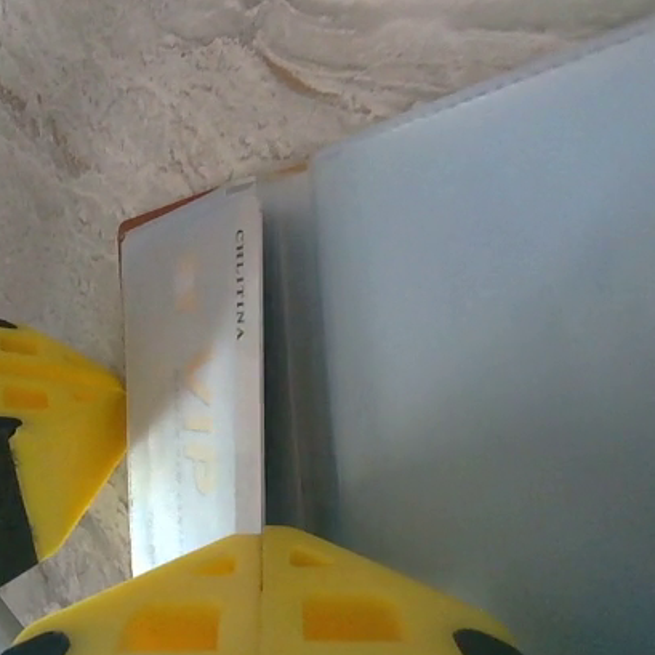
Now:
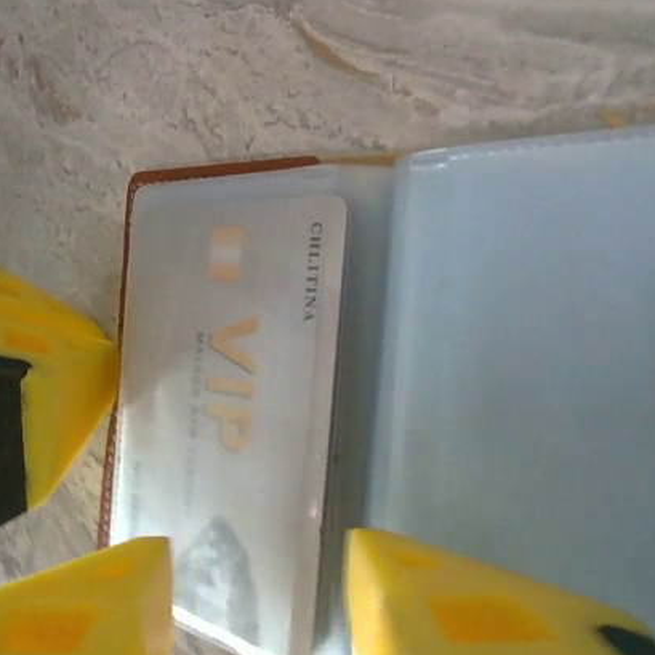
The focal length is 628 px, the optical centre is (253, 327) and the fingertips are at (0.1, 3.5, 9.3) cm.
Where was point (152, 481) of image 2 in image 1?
[158, 529]
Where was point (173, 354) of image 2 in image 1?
[160, 395]
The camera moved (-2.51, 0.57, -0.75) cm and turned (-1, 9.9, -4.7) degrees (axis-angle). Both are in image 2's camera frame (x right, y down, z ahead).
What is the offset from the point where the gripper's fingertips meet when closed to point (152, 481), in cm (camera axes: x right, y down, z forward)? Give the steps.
Match in image 1: (158, 529)
Lens distortion: small
With the camera's turn undone = (158, 529) rotated by (1, -9.9, 4.7) degrees = (27, 512)
Parallax in x = 27 - 152 = -125 px
Pixels from centre = 27 - 253 = -226 px
Depth = (focal length * move right - pixels from centre * move ahead) / parallax = (628 * (-2.51) - (-226) * (-0.75)) / (-125) = (-1576.28 - 169.5) / (-125) = -1745.78 / (-125) = 14.0 cm
Right of the camera = (x - centre x) * depth / focal length = (152 - 253) * 14.0 / 628 = -2.3 cm
Down from the camera = (y - centre y) * depth / focal length = (481 - 327) * 14.0 / 628 = 3.4 cm
From the fingertips = (right, down, depth) - fingertips = (-2.3, 3.4, 14.0) - (0.1, 3.5, 9.3) = (-2.4, -0.1, 4.7) cm
Between the fingers? no
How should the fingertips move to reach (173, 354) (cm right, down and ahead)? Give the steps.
Match in image 1: (160, 395)
Lens distortion: small
With the camera's turn undone = (160, 395) rotated by (1, -9.9, 4.7) degrees = (40, 374)
Parallax in x = 40 - 173 = -133 px
Pixels from centre = 40 - 253 = -213 px
Depth = (focal length * move right - pixels from centre * move ahead) / parallax = (628 * (-2.51) - (-213) * (-0.75)) / (-133) = (-1576.28 - 159.75) / (-133) = -1736.03 / (-133) = 13.1 cm
Right of the camera = (x - centre x) * depth / focal length = (173 - 253) * 13.1 / 628 = -1.7 cm
Down from the camera = (y - centre y) * depth / focal length = (354 - 327) * 13.1 / 628 = 0.6 cm
From the fingertips = (right, down, depth) - fingertips = (-1.7, 0.6, 13.1) - (0.1, 3.5, 9.3) = (-1.8, -2.9, 3.8) cm
Between the fingers? no
